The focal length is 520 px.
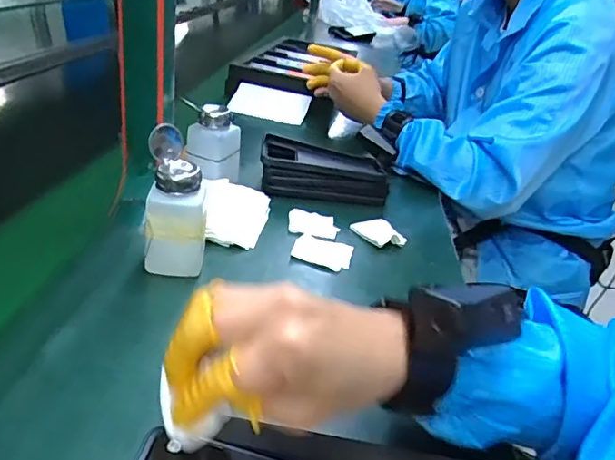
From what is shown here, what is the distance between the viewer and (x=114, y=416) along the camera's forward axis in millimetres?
344

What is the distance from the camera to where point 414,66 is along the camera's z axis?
2.231 meters

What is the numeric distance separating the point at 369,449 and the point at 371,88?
64.9 centimetres

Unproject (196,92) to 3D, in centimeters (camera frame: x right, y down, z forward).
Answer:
(-21.8, -27.1, 101.5)

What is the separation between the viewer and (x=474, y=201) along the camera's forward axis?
72.5 cm

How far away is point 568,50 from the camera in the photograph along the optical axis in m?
0.688

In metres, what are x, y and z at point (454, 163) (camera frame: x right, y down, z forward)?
(0.204, -0.092, 0.722)

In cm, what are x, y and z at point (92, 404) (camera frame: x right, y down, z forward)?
(-14.6, 11.8, 35.0)

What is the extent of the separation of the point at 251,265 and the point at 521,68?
48.7cm

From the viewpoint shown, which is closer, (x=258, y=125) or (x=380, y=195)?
(x=380, y=195)

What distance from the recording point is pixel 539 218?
861mm

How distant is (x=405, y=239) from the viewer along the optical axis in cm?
60.9

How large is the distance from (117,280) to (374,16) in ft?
6.296

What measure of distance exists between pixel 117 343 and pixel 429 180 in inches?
19.55

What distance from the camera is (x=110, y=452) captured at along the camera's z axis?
0.323 m

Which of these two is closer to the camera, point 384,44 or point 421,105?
point 421,105

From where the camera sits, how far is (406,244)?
0.600 m

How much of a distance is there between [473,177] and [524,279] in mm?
289

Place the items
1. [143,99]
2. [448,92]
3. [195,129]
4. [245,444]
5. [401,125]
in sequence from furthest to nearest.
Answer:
1. [448,92]
2. [401,125]
3. [195,129]
4. [143,99]
5. [245,444]

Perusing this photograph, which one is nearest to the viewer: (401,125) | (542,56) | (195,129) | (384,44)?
(195,129)

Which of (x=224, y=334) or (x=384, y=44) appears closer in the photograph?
(x=224, y=334)

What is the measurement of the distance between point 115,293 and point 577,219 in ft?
2.417

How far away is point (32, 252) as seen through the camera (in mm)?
461
